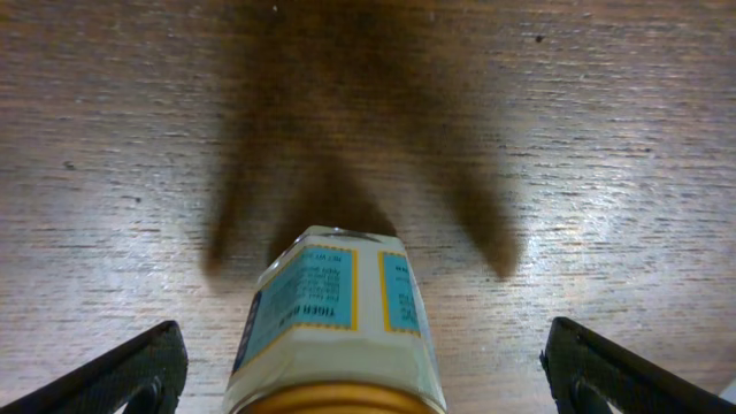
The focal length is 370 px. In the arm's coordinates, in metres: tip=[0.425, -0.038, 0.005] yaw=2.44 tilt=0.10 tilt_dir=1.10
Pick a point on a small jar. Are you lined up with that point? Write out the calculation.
Small jar: pixel (336, 331)
Going straight down, the gripper lands at: (364, 299)
Error right in the picture ≈ -0.005 m
Error up in the picture ≈ 0.027 m (measured in the arm's xy plane; from this camera angle, the point appears below the landing spot)
Picture right, in the arm's axes = (cos(yaw), sin(yaw)) = (cos(2.44), sin(2.44)) = (-0.764, 0.645)
Picture up, in the arm's axes = (-sin(yaw), cos(yaw)) = (-0.645, -0.764)
Move = error right × picture right + error up × picture up = -0.005 × (-0.764, 0.645) + 0.027 × (-0.645, -0.764) = (-0.014, -0.024) m
New position = tip + move = (0.425, -0.038) + (-0.014, -0.024) = (0.411, -0.062) m
Length of the move = √((-0.014)² + (-0.024)²) = 0.028 m
Lined up (within 0.02 m)? 0.028 ≥ 0.02, so no
